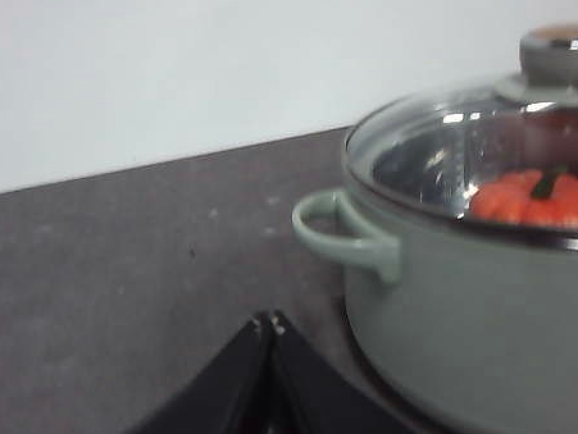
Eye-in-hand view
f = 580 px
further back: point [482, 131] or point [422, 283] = point [482, 131]
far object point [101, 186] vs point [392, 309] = point [101, 186]
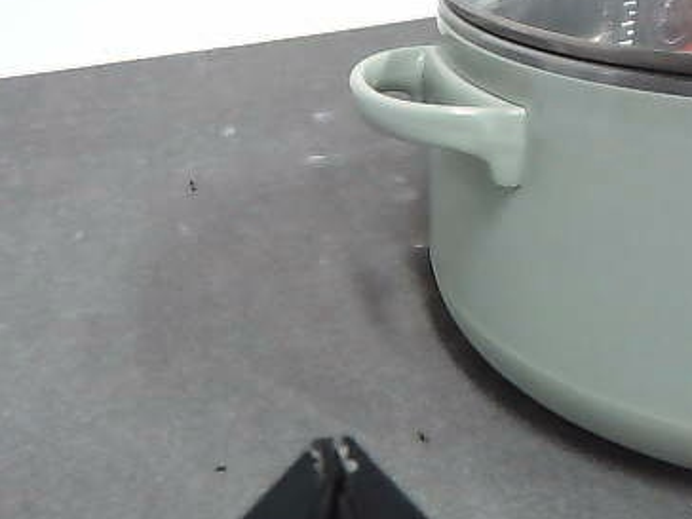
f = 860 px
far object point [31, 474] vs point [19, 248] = point [19, 248]
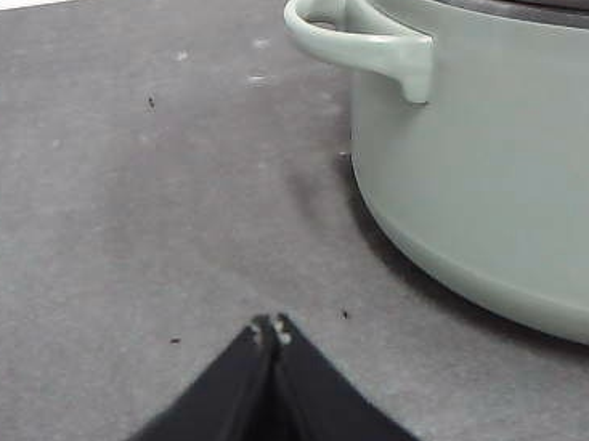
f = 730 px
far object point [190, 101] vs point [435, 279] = point [190, 101]
